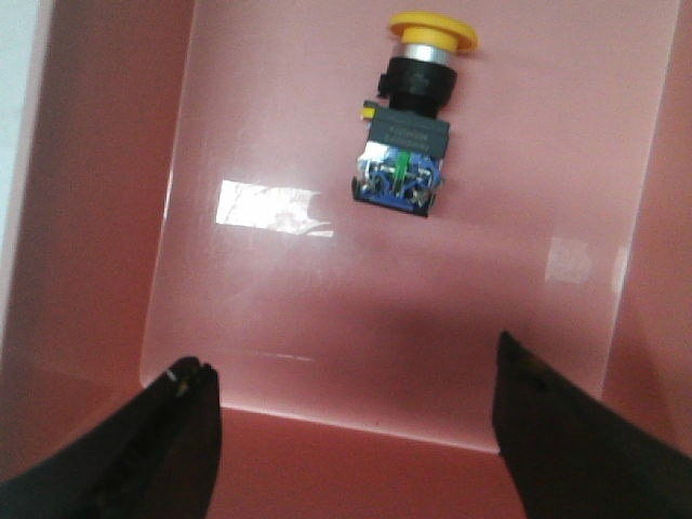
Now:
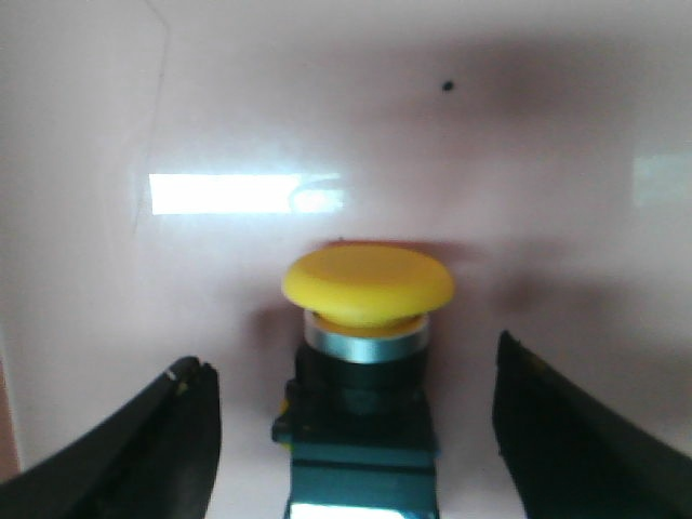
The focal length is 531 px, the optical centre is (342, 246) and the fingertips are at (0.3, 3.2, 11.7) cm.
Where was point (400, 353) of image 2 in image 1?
[443, 61]
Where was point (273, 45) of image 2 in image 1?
out of view
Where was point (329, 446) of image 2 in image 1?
[394, 111]
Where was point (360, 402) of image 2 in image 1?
[418, 85]
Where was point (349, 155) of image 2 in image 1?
out of view
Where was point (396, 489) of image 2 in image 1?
[425, 141]
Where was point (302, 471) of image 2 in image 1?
[377, 124]
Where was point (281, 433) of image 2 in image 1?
[370, 103]
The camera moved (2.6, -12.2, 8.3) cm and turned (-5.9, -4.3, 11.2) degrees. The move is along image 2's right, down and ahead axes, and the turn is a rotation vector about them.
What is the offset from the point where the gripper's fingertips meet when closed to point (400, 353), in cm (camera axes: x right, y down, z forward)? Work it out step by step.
In image 1: (443, 61)
Lens distortion: small
Corrected for the turn = (443, 61) rotated by (5.9, 4.3, -11.2) degrees = (444, -27)
Disparity in y = -27 - 353 = -380 px
Pixels from centre = -27 - 246 = -273 px
Depth = (focal length × move down - pixels from centre × move ahead) / disparity = (531 × (-12.2) - (-273) × 8.3) / (-380) = (-6478.2 - (-2265.9)) / (-380) = -4212.3 / (-380) = 11.1 cm
Right of the camera = (x - centre x) × depth / focal length = (400 - 342) × 11.1 / 531 = 1.2 cm
Down from the camera = (y - centre y) × depth / focal length = (353 - 246) × 11.1 / 531 = 2.2 cm
From the fingertips = (right, down, depth) - fingertips = (1.2, 2.2, 11.1) - (0.3, 3.2, 11.7) = (0.9, -1.0, -0.6) cm
Between the fingers? maybe
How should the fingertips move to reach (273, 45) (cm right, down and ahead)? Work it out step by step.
In image 1: out of view, so can't triangulate
Depth ≈ 13.3 cm
Right of the camera = (x - centre x) × depth / focal length = (273 - 342) × 13.3 / 531 = -1.7 cm
Down from the camera = (y - centre y) × depth / focal length = (45 - 246) × 13.3 / 531 = -5.0 cm
From the fingertips = (right, down, depth) - fingertips = (-1.7, -5.0, 13.3) - (0.3, 3.2, 11.7) = (-2.0, -8.2, 1.6) cm
Between the fingers? no
